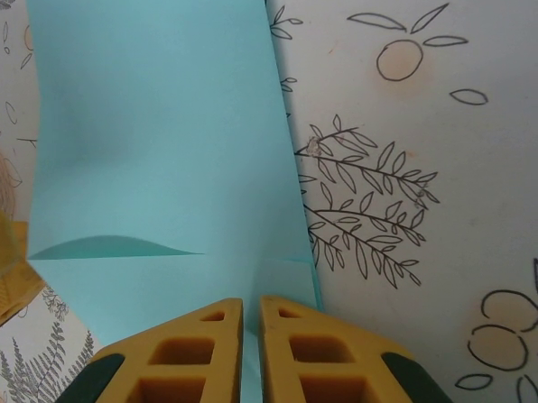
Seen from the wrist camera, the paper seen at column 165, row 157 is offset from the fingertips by 2.5 centimeters left.
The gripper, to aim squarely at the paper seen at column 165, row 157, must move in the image up.
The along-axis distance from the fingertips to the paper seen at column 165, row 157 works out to 2.8 centimeters.
